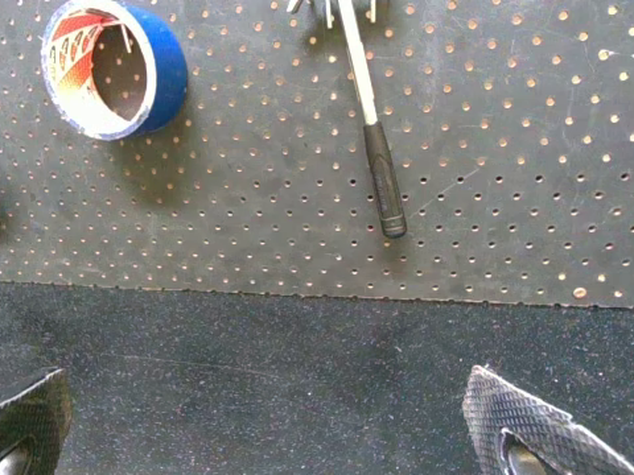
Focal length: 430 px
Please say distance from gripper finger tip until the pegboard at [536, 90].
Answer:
0.281 m
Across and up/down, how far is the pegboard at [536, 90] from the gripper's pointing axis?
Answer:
right 0.170 m; up 0.028 m
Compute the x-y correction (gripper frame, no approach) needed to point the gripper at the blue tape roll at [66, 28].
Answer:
left 0.144 m; up 0.063 m
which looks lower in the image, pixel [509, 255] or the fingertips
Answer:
the fingertips
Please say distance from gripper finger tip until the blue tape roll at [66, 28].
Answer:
0.298 m
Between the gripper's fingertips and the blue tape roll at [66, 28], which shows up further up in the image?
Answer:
the blue tape roll at [66, 28]
